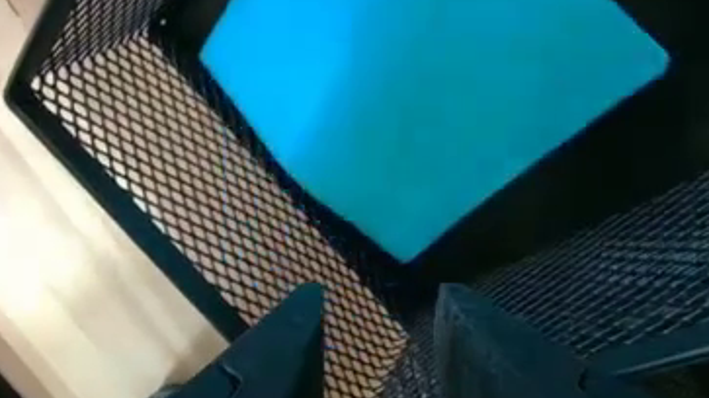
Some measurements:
What about the organizer at (165,149), within 0.03 m of the jaw tips?
no
